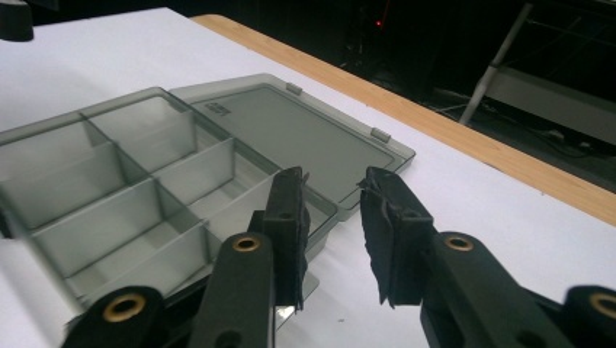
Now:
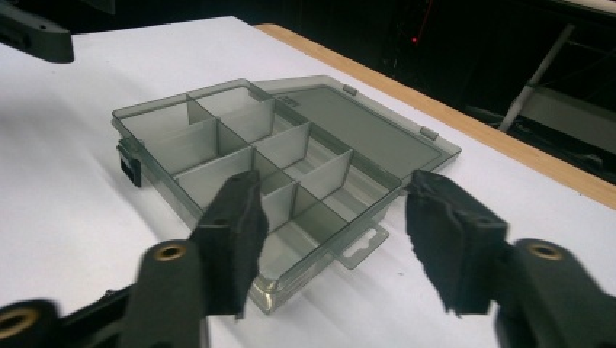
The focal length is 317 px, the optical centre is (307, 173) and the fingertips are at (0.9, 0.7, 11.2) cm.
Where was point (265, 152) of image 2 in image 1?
[169, 184]
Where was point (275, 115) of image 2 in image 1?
[197, 128]
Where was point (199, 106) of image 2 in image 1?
[94, 127]
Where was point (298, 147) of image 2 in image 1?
[222, 167]
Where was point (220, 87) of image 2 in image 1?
[126, 99]
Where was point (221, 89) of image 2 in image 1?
[128, 101]
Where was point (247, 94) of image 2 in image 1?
[166, 105]
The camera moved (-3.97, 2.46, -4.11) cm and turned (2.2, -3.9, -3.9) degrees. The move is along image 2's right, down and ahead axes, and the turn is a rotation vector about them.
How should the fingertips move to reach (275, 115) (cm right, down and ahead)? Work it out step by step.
In image 1: (197, 128)
Lens distortion: small
With the camera's turn undone = (197, 128) rotated by (-2.2, 3.9, 3.9) degrees = (224, 135)
Shift in x = 224 − 275 = -51 px
Pixels from centre = 224 − 307 = -83 px
Depth = (focal length × move right − pixels from centre × move ahead) / shift = (317 × (-3.97) − (-83) × (-4.11)) / (-51) = (-1258.49 − 341.13) / (-51) = -1599.62 / (-51) = 31.4 cm
Right of the camera = (x − centre x) × depth / focal length = (275 − 307) × 31.4 / 317 = -3.2 cm
Down from the camera = (y − centre y) × depth / focal length = (115 − 173) × 31.4 / 317 = -5.7 cm
From the fingertips = (right, down, depth) − fingertips = (-3.2, -5.7, 31.4) − (0.9, 0.7, 11.2) = (-4.1, -6.4, 20.2) cm
Is that point where the fingertips would close? no
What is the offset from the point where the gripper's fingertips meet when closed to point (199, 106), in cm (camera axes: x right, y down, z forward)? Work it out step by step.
In image 1: (94, 127)
Lens distortion: small
With the camera's turn undone = (94, 127) rotated by (-2.2, 3.9, 3.9) degrees = (128, 128)
Shift in x = 128 − 199 = -71 px
Pixels from centre = 128 − 307 = -179 px
Depth = (focal length × move right − pixels from centre × move ahead) / shift = (317 × (-3.97) − (-179) × (-4.11)) / (-71) = (-1258.49 − 735.69) / (-71) = -1994.18 / (-71) = 28.1 cm
Right of the camera = (x − centre x) × depth / focal length = (199 − 307) × 28.1 / 317 = -9.6 cm
Down from the camera = (y − centre y) × depth / focal length = (106 − 173) × 28.1 / 317 = -5.9 cm
From the fingertips = (right, down, depth) − fingertips = (-9.6, -5.9, 28.1) − (0.9, 0.7, 11.2) = (-10.5, -6.6, 16.9) cm
Is that point where the fingertips would close? no
